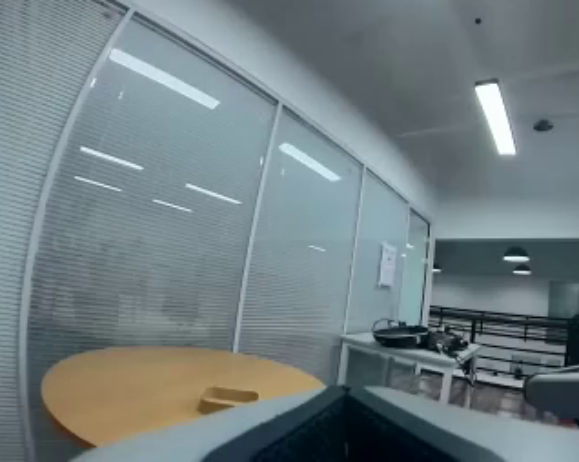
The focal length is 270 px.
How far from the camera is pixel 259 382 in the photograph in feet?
3.184

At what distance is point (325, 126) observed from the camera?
2.222m

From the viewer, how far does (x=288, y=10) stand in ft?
6.367

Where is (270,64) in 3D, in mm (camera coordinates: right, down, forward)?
(-168, -1184, 1845)

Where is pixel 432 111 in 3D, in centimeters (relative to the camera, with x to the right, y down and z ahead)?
(176.7, -158.3, 309.2)

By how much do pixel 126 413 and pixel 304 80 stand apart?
89.90 inches

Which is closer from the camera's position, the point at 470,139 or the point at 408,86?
the point at 408,86

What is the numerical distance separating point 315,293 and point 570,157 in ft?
13.699

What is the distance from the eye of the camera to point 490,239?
131.47 inches

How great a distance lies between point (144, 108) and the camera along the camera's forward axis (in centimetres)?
130.8

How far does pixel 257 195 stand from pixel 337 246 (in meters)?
0.865

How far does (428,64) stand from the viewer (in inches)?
96.37

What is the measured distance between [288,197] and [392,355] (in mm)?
1371

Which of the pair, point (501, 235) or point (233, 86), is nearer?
point (233, 86)

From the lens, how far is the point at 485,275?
190.59 inches

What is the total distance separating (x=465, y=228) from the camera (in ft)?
11.895

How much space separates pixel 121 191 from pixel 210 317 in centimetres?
79.6

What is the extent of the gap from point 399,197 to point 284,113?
6.010ft

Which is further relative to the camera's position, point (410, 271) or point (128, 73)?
point (410, 271)

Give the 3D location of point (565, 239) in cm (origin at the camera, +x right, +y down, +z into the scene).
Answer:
(374.9, 2.8, 262.5)

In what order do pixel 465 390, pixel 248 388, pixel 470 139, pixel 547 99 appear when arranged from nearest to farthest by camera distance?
1. pixel 248 388
2. pixel 547 99
3. pixel 465 390
4. pixel 470 139

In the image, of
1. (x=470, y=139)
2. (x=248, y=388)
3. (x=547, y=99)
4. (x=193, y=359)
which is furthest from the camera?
(x=470, y=139)

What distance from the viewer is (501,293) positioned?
451.1 cm
